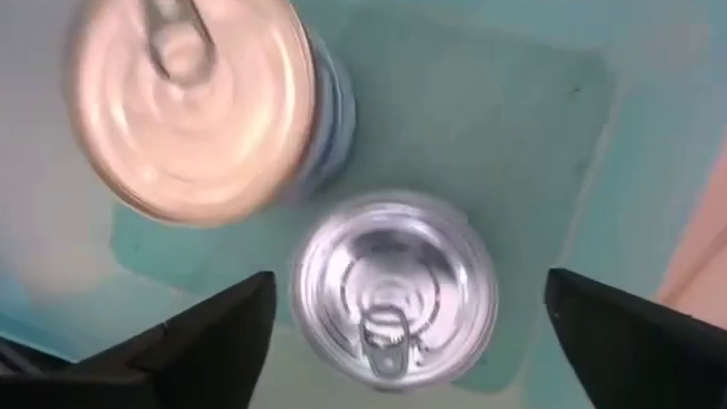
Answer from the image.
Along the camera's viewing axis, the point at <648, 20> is 16 cm out.
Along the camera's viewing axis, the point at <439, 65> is 18 cm out.
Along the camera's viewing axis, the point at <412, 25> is 18 cm out.
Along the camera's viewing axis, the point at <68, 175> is 24 cm out.
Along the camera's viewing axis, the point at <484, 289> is 16 cm out.
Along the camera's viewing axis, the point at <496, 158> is 19 cm out.
